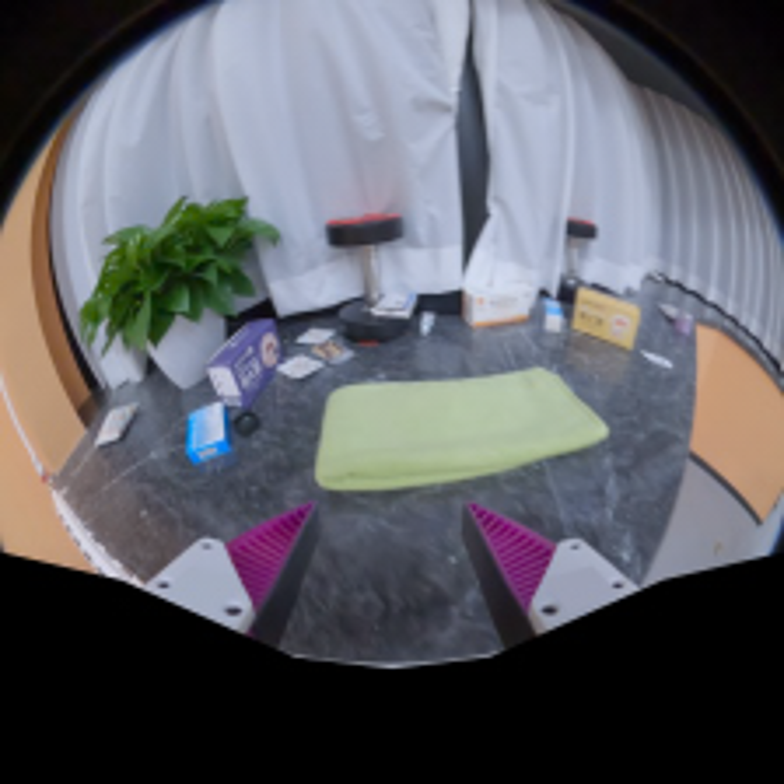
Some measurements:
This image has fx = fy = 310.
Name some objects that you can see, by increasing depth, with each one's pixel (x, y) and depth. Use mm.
- green folded towel: [414, 432], 389 mm
- green potted plant: [169, 288], 413 mm
- blue box: [208, 432], 422 mm
- black ring: [246, 421], 466 mm
- purple box: [250, 358], 512 mm
- black red stool: [362, 232], 516 mm
- yellow box: [614, 320], 568 mm
- small white card: [299, 365], 599 mm
- white orange box: [481, 309], 666 mm
- black red stool: [579, 232], 673 mm
- small white card: [313, 337], 702 mm

